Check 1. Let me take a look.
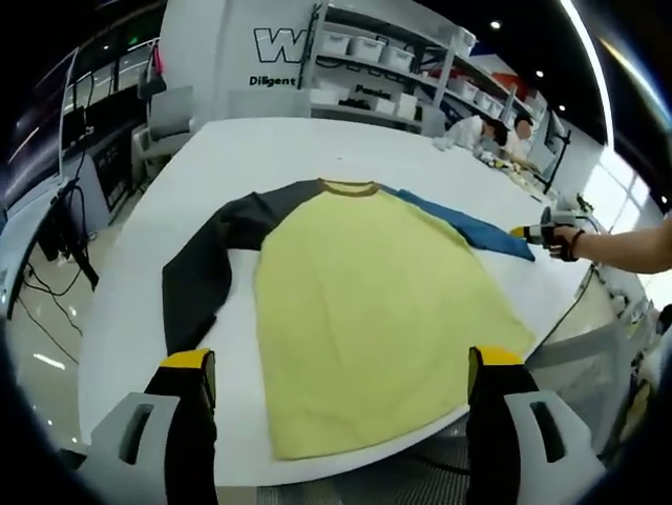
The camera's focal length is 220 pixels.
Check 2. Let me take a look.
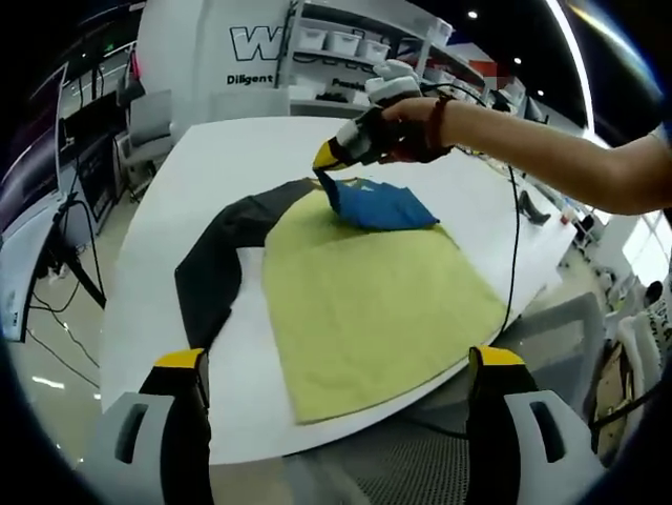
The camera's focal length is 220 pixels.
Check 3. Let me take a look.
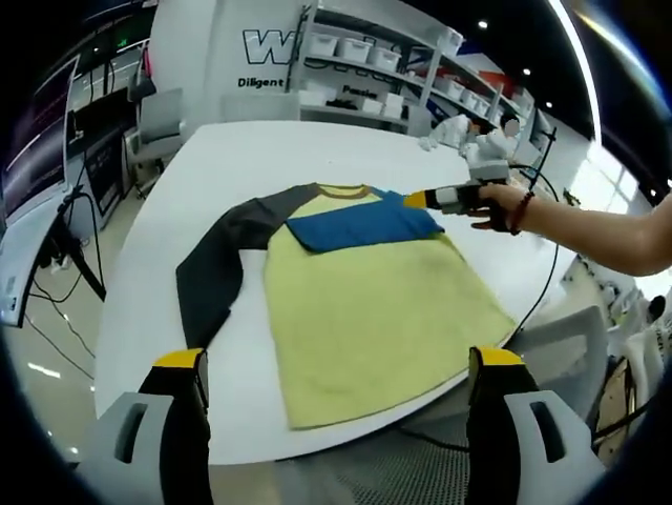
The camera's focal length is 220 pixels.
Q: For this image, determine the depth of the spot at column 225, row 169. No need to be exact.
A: 478 mm
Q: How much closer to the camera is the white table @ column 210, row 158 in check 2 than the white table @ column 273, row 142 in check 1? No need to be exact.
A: 94 mm
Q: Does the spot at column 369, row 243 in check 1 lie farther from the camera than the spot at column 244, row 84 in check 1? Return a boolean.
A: False
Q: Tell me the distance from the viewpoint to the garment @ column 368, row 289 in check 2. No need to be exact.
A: 294 mm
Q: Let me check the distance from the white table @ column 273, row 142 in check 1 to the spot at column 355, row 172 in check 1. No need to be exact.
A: 290 mm
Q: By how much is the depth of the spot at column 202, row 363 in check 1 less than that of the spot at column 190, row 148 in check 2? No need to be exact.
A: 477 mm
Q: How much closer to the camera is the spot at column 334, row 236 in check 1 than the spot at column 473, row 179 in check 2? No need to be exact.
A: 466 mm
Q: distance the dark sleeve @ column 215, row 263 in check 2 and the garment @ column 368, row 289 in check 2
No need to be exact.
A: 209 mm
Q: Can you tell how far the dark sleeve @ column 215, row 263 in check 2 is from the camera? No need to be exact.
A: 266 mm
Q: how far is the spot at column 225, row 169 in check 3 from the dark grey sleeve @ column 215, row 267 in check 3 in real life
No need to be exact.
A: 341 mm
